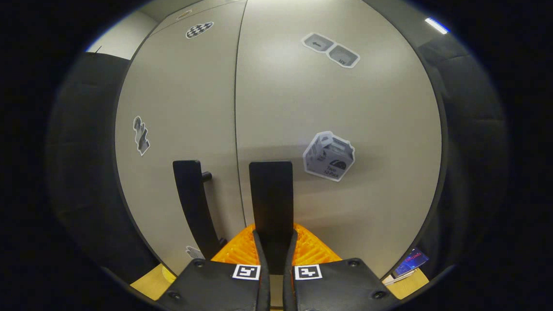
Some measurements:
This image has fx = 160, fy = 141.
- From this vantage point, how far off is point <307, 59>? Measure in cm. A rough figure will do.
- 13 centimeters
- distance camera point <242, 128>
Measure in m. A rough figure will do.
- 0.14 meters
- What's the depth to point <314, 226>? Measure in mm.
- 146 millimeters
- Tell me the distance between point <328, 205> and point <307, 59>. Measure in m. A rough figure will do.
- 0.17 meters
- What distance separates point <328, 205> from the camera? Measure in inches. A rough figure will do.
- 6 inches
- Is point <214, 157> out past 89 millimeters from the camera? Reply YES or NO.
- YES
